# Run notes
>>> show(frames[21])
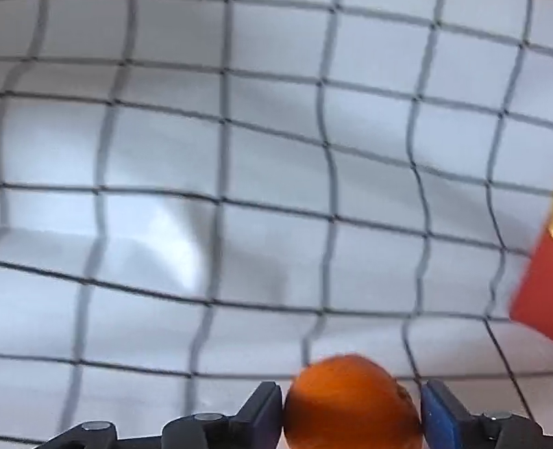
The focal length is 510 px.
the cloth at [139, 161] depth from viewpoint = 19 centimeters.
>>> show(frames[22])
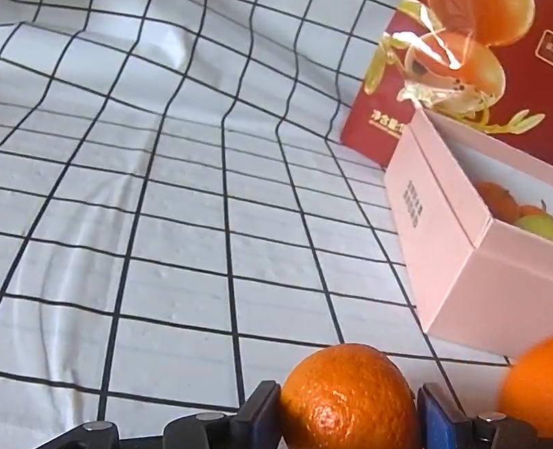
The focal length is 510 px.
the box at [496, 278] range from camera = 22 centimeters.
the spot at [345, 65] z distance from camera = 48 centimeters.
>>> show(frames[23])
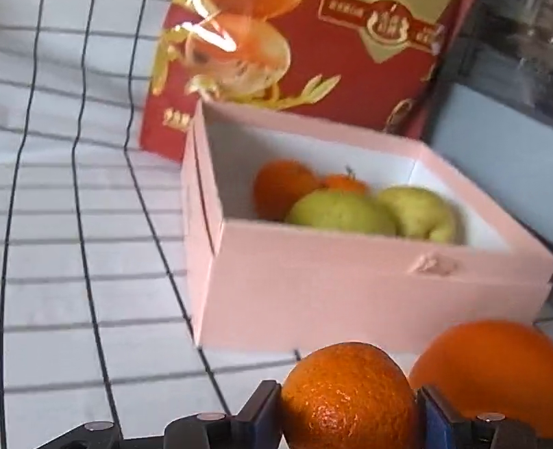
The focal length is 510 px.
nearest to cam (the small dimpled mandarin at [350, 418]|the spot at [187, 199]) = The small dimpled mandarin at [350, 418].
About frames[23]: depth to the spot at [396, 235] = 32 centimeters.
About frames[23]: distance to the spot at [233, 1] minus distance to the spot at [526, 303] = 11 centimeters.
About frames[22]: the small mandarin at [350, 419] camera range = 12 centimeters.
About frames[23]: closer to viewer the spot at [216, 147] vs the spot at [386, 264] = The spot at [386, 264].
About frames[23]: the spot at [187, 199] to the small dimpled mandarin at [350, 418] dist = 24 centimeters.
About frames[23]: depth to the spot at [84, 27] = 43 centimeters.
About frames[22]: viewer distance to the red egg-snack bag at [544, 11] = 36 centimeters.
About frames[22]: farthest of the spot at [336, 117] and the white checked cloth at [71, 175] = The spot at [336, 117].
